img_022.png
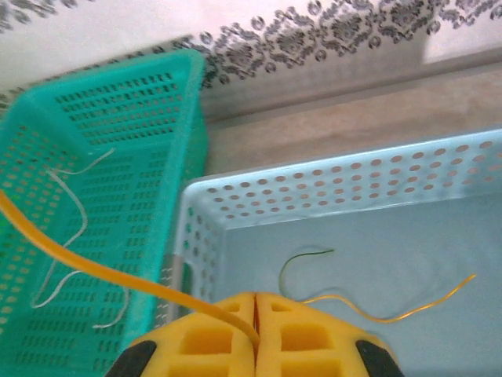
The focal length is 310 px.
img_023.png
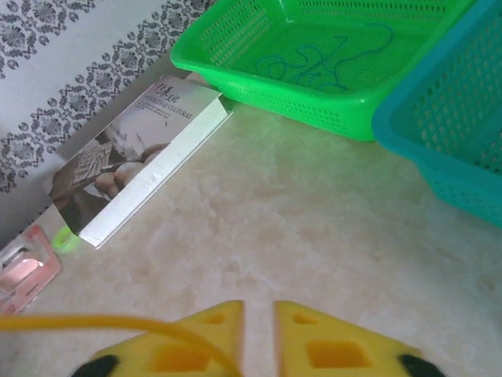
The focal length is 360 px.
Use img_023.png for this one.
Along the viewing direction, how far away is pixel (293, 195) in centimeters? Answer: 39.6cm
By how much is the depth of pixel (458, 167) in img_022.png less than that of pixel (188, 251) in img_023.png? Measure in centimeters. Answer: 17.1cm
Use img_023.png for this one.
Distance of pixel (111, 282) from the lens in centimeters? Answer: 43.1cm
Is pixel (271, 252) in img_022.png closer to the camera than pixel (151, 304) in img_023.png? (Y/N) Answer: Y
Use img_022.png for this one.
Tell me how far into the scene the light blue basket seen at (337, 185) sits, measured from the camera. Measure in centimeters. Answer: 25.8cm
